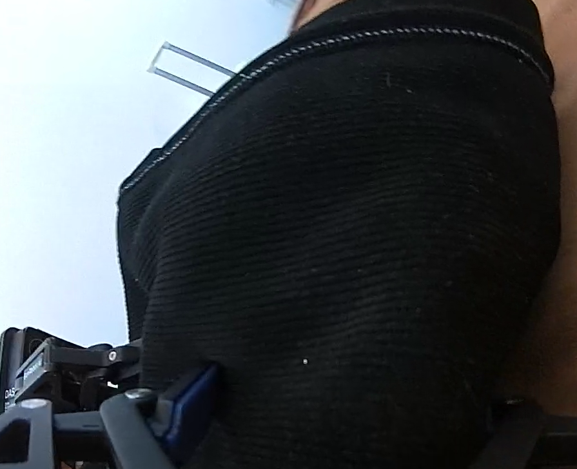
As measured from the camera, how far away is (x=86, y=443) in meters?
0.079

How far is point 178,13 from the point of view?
1931 millimetres

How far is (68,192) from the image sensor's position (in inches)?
62.52

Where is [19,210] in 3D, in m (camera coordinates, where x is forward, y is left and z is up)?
(1.489, 0.938, 0.092)

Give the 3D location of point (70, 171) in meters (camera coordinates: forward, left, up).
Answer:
(1.606, 0.787, 0.230)

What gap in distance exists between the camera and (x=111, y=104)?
172.5cm

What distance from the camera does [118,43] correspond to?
5.856 ft

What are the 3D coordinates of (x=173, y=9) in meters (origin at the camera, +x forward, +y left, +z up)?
(1.925, 0.517, 0.988)

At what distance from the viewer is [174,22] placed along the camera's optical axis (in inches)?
75.50

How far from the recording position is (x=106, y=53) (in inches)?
68.94

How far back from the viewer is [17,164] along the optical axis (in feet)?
4.976

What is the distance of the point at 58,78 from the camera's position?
64.79 inches
